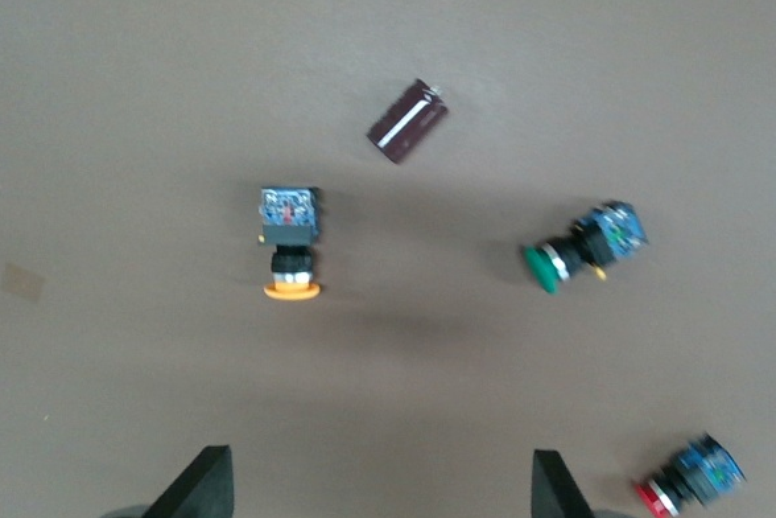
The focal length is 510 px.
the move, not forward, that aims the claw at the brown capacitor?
1.2 cm right, 14.6 cm up.
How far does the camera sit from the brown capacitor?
33.2 cm.
